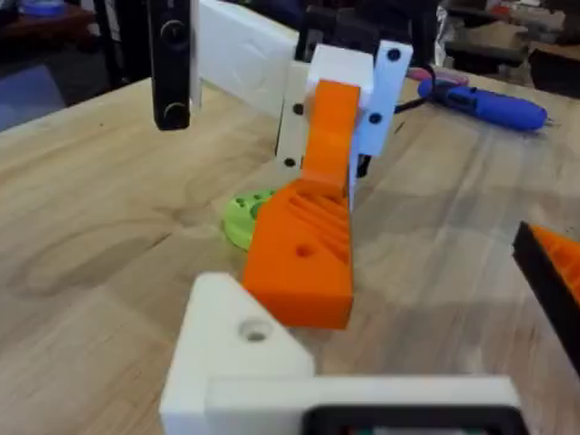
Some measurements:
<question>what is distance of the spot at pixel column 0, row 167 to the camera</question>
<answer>52.4 centimetres</answer>
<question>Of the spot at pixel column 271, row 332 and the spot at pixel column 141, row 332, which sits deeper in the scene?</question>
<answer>the spot at pixel column 141, row 332</answer>
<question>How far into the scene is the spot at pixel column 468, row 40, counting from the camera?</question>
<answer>143.9 centimetres</answer>
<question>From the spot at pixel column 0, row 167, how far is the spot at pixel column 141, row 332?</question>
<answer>31.6 centimetres</answer>
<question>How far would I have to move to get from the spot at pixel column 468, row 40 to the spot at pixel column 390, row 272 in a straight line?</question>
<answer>130.6 centimetres</answer>
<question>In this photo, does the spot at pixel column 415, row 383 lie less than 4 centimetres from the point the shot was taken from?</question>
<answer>nope</answer>
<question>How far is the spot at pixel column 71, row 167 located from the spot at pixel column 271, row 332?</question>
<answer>49.8 centimetres</answer>
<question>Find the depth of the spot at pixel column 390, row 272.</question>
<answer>41.5 centimetres</answer>
